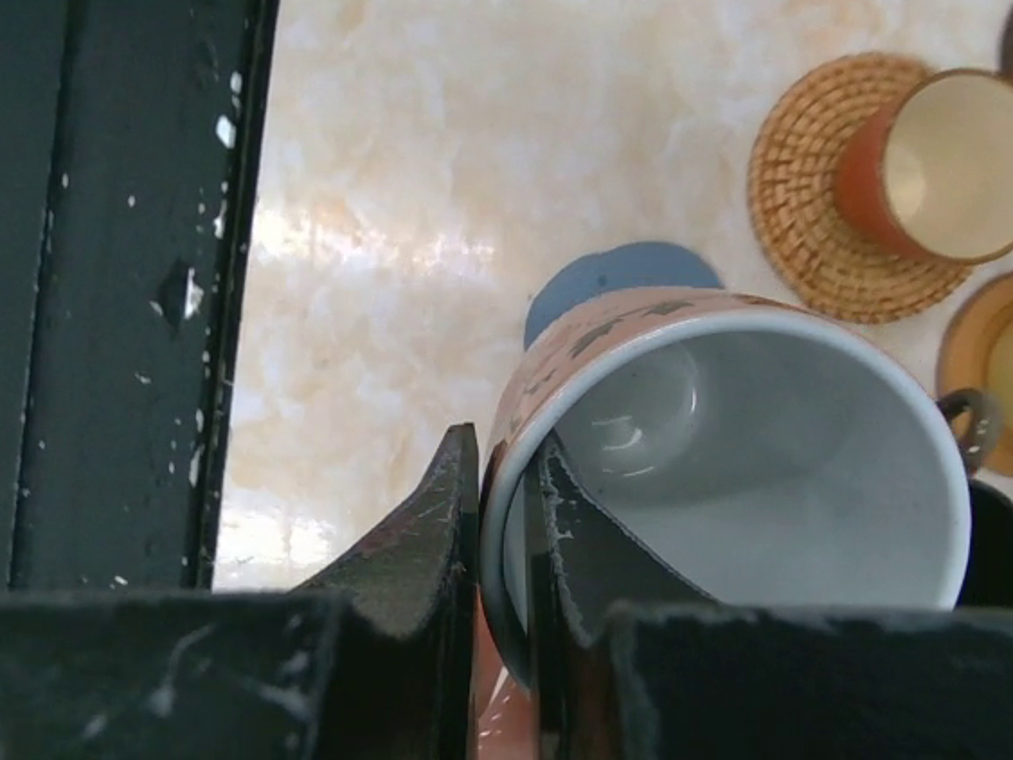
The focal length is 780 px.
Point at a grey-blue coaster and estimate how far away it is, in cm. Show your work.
Location: (639, 265)
Endpoints: (528, 309), (699, 257)
Span in pixels = sqrt((699 - 528)^2 + (309 - 257)^2) = 179 px
Real span ≈ 7.1 cm
Distance from the camera = focal length * real span / span in pixels = 780 * 7.1 / 179 = 30.9 cm
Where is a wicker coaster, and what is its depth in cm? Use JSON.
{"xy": [866, 287], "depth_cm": 31.5}
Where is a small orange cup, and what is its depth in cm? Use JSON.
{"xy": [952, 166], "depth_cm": 28.3}
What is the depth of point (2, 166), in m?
0.274
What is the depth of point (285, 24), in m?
0.289
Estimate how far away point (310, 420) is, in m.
0.298
